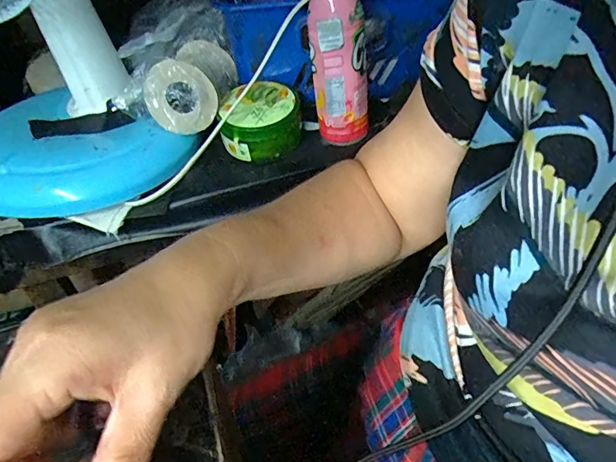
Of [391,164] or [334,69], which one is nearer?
[391,164]

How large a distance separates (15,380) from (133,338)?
40mm

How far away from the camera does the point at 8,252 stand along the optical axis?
51.1cm

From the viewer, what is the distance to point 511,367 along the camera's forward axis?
0.658ft

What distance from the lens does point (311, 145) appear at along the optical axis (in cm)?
57.0

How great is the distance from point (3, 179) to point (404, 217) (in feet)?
1.440

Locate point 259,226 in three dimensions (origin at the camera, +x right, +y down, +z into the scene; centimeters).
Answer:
(-2.7, -0.3, 24.9)

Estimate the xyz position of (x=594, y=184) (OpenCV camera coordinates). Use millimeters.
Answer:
(123, -20, 189)

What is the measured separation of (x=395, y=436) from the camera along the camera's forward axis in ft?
0.973

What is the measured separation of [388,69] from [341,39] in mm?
125

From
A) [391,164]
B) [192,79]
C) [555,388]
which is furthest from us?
[192,79]

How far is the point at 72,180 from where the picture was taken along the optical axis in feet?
1.616

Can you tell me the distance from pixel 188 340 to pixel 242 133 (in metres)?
0.369

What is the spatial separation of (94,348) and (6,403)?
0.031 meters

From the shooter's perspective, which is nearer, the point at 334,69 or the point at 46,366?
the point at 46,366

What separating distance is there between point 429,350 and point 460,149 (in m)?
0.128

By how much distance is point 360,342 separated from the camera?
17.57 inches

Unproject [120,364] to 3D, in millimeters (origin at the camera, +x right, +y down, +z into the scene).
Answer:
(-72, 51, 170)

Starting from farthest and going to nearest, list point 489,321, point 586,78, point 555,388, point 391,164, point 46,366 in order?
point 391,164, point 489,321, point 555,388, point 586,78, point 46,366

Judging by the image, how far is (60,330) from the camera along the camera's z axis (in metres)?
0.162

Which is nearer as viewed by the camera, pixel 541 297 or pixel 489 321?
pixel 541 297

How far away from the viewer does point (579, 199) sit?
19.3 cm

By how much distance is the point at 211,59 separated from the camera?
58.3cm
